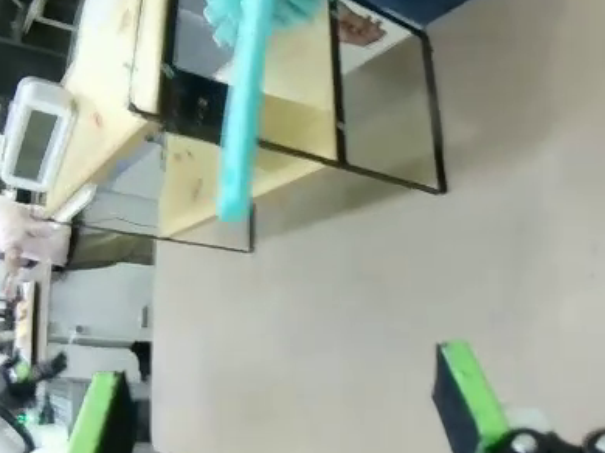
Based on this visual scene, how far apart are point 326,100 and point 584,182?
288 mm

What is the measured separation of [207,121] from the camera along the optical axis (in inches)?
18.29

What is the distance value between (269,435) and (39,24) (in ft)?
15.998

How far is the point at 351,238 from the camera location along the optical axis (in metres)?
0.865

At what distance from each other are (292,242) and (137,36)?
55.5 centimetres

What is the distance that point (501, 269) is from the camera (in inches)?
23.79

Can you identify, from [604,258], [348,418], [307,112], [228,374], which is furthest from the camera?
[228,374]

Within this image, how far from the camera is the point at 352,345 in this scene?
826mm

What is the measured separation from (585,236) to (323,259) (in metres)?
0.483

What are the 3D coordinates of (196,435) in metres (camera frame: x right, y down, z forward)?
(-0.247, 0.502, 1.279)

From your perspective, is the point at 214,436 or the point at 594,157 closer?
the point at 594,157

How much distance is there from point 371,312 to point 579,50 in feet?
1.474

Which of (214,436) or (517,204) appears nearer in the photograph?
(517,204)

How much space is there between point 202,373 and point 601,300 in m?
1.000

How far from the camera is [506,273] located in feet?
1.964

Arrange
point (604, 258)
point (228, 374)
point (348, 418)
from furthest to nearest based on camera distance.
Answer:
point (228, 374)
point (348, 418)
point (604, 258)

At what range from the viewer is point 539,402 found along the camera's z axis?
535 millimetres

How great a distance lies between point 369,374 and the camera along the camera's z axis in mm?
782

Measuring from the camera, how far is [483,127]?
0.651 metres

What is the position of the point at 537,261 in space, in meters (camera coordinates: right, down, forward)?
(0.249, 0.038, 0.564)

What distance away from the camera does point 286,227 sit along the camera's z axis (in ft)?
3.433

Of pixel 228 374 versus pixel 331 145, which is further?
pixel 228 374

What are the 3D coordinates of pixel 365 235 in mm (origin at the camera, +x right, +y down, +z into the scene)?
(94, 13, 835)
